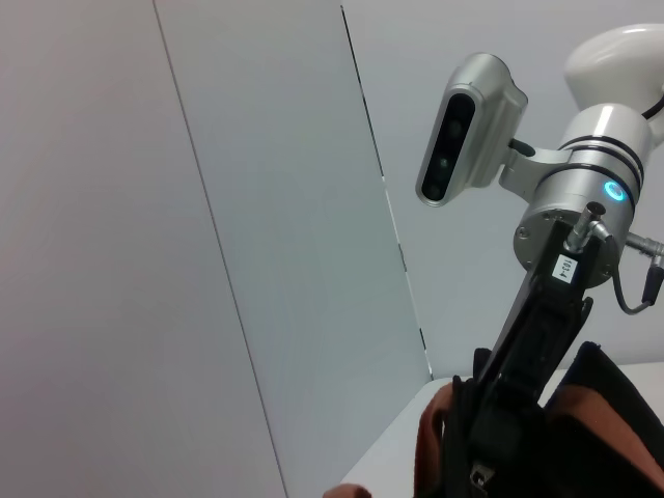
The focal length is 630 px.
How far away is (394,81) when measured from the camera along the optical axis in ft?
2.964

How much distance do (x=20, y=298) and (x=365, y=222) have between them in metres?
0.532

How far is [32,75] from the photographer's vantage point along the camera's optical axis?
0.458m

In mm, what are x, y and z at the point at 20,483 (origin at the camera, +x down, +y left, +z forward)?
(148, 194, 406)

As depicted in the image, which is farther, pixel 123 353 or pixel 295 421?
pixel 295 421

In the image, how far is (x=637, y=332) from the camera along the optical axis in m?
0.831

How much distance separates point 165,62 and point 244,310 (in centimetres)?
24.4

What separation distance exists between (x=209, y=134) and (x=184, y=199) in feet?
0.268

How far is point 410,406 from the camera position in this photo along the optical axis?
908mm

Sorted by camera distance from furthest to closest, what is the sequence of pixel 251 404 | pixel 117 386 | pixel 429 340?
pixel 429 340 > pixel 251 404 > pixel 117 386

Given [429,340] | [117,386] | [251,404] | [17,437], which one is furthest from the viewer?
[429,340]

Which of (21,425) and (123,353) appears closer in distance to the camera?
(21,425)

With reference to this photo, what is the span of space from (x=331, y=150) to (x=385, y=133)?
138 millimetres

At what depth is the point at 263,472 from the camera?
0.616 m

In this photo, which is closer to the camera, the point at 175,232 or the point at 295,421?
the point at 175,232

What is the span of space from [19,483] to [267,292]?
12.13 inches

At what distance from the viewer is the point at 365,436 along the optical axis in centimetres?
79.7

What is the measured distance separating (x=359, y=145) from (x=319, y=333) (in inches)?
11.78

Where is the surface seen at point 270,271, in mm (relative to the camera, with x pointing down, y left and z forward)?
(21, 58, 673)

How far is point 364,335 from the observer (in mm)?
833

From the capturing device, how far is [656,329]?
81.9 centimetres

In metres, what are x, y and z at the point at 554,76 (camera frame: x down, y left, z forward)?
(-0.223, -0.291, 0.808)

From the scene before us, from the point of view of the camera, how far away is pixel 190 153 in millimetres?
590
